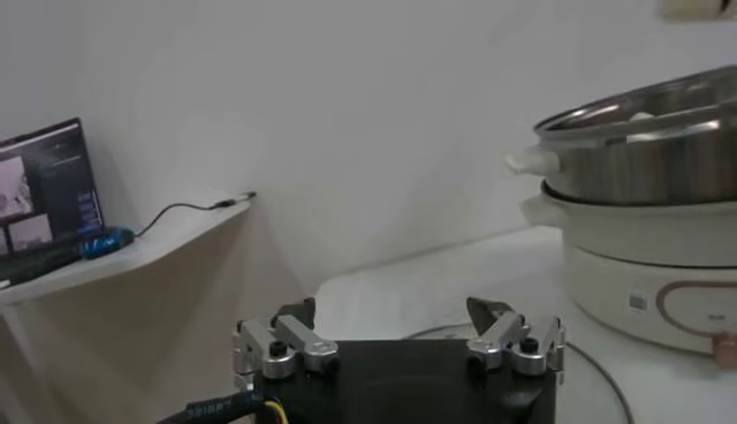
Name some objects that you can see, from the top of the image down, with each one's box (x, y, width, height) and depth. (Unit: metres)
- metal steamer pot: [507, 66, 230, 140]; 0.289 m
- black laptop: [0, 119, 104, 170]; 0.781 m
- white electric cooker: [522, 192, 215, 176]; 0.328 m

